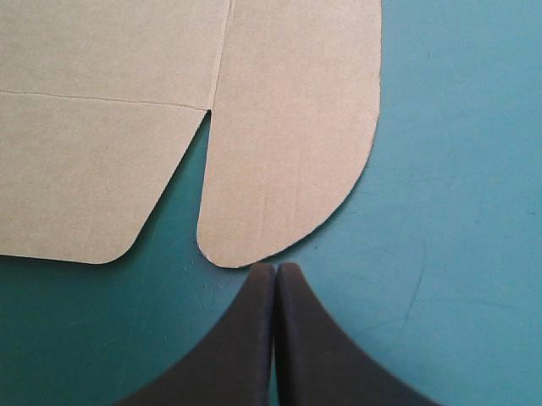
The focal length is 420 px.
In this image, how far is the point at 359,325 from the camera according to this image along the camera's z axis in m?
0.203

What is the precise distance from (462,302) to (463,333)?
14 mm

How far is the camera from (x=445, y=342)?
197 millimetres

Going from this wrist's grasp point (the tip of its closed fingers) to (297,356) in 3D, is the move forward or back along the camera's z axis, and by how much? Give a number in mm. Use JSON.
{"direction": "back", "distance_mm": 48}

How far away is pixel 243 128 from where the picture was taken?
0.787 ft

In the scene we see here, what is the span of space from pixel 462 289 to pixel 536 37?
155 mm

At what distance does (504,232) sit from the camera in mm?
210

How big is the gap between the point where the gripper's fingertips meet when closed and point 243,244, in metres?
0.101

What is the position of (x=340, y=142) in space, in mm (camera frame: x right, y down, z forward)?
(39, -23, 232)

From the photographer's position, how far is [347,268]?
0.213 metres

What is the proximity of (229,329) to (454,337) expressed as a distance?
15.4 centimetres

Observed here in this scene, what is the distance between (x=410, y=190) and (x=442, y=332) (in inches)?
2.78

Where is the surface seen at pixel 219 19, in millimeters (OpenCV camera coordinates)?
(-31, -102, 263)

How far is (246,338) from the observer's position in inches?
3.14

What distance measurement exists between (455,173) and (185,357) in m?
0.190

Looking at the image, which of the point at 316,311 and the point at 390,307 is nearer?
the point at 316,311

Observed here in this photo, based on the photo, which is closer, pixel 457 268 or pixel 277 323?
pixel 277 323

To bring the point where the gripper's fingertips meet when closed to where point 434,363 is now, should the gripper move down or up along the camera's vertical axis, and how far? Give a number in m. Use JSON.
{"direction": "down", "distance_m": 0.051}

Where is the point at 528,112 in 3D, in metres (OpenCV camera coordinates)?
(0.142, -0.039, 0.232)

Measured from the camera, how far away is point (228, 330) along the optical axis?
0.083 m

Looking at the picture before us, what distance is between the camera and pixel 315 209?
222 millimetres

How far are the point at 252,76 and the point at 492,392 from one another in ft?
0.661

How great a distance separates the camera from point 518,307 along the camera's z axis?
0.199 meters

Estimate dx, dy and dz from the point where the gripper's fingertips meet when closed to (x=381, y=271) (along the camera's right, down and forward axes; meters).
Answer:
(0.055, 0.012, 0.088)
